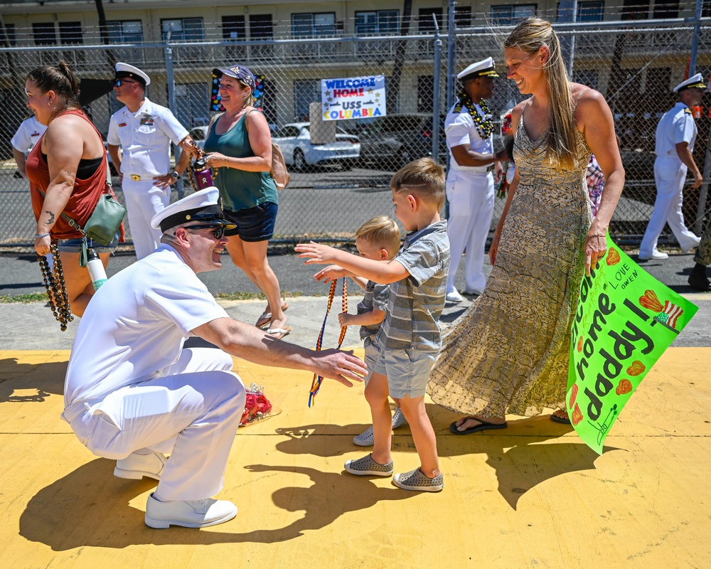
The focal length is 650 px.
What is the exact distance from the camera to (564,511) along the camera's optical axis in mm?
2830

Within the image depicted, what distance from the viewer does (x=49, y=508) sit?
2889mm

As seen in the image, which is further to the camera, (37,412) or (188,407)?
(37,412)

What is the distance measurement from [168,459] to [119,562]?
41 centimetres

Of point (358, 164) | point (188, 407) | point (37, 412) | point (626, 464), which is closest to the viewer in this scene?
point (188, 407)

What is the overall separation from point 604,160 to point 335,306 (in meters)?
3.35

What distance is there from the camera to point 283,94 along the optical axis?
17.4 m

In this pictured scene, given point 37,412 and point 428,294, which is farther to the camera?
point 37,412

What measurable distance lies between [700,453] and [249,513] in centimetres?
225

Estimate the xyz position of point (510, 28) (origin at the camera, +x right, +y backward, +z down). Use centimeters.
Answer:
(134, -562, -222)

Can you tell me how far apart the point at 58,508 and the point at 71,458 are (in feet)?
1.57

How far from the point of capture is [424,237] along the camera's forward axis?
110 inches

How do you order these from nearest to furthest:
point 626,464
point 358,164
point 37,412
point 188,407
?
point 188,407, point 626,464, point 37,412, point 358,164

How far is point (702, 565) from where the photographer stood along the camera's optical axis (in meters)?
2.45

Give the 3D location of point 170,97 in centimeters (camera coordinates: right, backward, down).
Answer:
(-231, -815, -234)

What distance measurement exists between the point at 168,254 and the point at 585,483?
216 centimetres

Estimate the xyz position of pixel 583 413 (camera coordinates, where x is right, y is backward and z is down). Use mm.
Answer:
(1088, -3104, 616)

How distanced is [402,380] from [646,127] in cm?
1136

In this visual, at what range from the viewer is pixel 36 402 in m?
4.00

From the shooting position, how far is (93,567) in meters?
2.48

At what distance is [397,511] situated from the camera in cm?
285

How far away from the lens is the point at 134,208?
614 centimetres

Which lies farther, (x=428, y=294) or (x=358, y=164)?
(x=358, y=164)
